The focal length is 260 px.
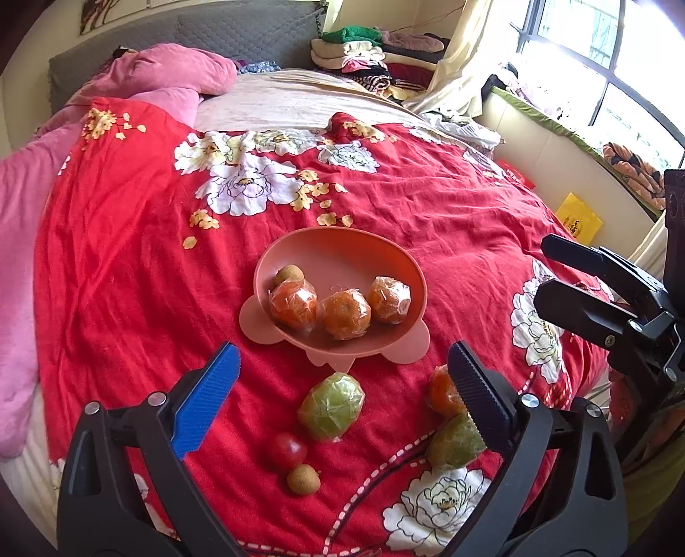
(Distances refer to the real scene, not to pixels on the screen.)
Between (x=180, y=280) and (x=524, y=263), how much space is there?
1.346 feet

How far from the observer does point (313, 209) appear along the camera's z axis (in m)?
0.313

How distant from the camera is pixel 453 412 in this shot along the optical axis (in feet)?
0.572

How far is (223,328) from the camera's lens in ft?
0.653

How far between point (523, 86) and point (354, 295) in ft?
7.040

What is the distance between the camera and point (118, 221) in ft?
0.766

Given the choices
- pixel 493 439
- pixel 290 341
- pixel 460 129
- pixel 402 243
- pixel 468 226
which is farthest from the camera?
pixel 460 129

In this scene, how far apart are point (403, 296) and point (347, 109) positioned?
0.724 meters

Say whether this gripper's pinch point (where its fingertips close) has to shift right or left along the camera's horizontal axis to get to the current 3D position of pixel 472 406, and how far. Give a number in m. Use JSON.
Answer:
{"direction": "right", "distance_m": 0.049}

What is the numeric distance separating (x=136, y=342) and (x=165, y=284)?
6.4 cm

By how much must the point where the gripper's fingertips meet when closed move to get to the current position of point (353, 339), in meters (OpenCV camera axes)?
(0.010, 0.019, 0.085)

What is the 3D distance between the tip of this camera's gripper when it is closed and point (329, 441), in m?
0.096

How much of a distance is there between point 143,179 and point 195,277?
0.202m

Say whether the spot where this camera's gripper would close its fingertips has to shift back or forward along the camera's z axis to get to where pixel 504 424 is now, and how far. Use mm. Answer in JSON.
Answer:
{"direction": "back", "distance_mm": 71}

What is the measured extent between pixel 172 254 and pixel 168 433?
0.750 feet

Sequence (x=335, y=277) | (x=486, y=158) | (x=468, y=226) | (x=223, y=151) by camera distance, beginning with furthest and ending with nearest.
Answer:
(x=486, y=158), (x=223, y=151), (x=468, y=226), (x=335, y=277)

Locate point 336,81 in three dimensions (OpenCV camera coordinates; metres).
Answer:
(-0.029, -0.975, 1.075)

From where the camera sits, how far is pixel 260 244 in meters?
0.268

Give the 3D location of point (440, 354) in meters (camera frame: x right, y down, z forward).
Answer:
(0.090, 0.073, 0.221)

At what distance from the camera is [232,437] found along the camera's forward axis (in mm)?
150

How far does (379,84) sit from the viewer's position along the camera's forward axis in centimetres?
130.0

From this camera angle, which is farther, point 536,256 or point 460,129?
point 460,129

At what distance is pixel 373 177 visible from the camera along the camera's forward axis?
15.07 inches

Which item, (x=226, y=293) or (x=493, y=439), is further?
(x=226, y=293)

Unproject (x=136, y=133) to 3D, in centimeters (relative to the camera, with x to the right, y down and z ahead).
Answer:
(-30.0, -20.5, 25.5)

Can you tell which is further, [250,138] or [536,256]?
[250,138]

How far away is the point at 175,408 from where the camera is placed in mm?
62
